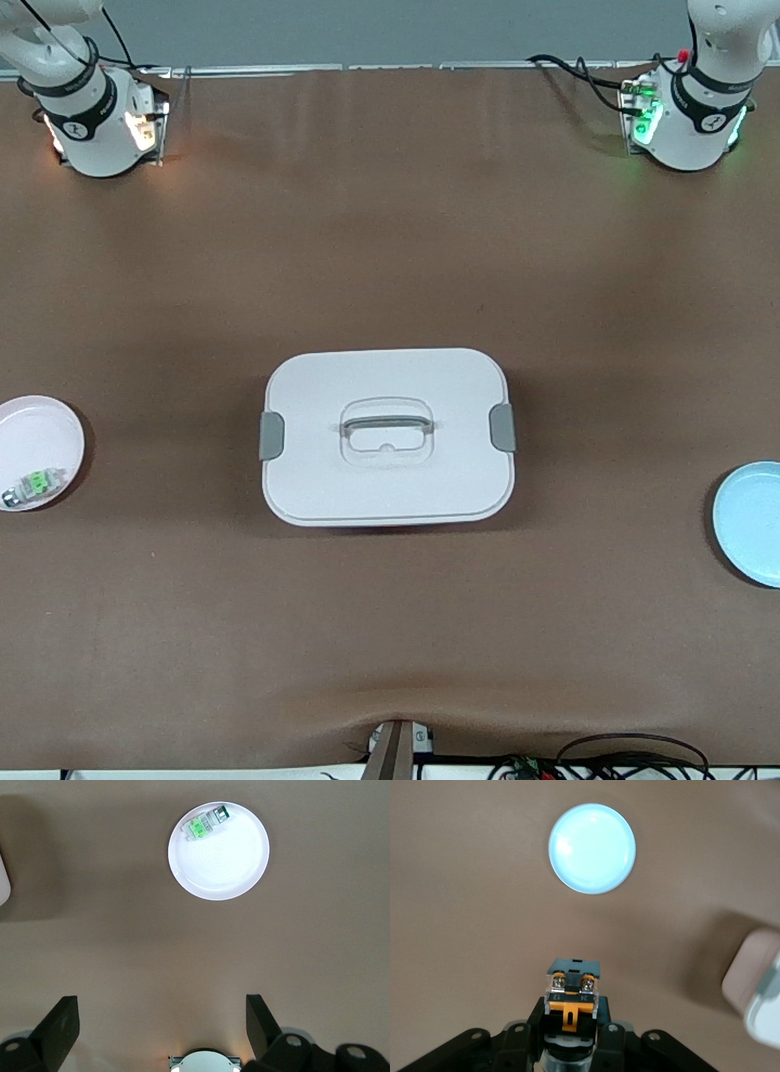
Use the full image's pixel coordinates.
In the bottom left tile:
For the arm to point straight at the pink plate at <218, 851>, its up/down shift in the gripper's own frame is 4.0 inches up.
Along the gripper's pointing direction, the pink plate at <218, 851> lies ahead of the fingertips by 15.2 inches.
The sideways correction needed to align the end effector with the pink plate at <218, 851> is 3.3 inches right.
